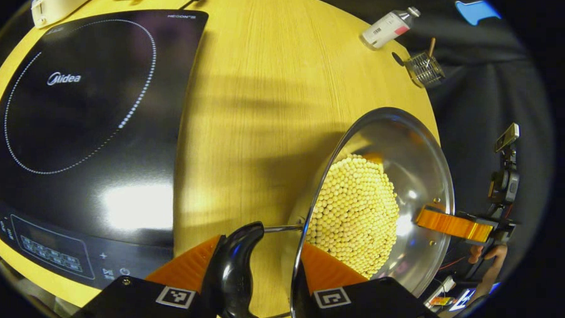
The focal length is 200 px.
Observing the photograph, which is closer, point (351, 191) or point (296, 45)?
point (351, 191)

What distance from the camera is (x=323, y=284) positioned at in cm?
7.7

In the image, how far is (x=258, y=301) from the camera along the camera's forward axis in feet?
0.602

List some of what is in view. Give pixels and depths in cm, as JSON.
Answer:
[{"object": "light wooden table", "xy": [256, 84], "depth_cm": 23.5}]

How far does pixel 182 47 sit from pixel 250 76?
0.329 ft

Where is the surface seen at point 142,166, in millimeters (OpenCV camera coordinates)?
(-108, 7, 127)

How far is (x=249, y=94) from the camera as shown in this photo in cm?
22.9

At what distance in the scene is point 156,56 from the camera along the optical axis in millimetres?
139

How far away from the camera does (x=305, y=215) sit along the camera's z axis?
4.30 inches

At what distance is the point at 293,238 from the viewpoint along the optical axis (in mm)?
111

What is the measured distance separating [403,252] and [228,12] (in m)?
0.509

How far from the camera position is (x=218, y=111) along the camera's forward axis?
20.8 centimetres

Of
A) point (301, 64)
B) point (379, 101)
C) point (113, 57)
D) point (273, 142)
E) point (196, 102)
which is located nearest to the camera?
point (113, 57)

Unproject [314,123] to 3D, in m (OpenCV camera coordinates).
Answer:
(0.043, -0.053, 0.262)

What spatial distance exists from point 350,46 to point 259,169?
0.362 metres

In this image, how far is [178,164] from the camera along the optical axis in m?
0.180

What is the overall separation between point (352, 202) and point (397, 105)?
11.58 inches

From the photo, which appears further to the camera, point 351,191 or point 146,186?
point 351,191
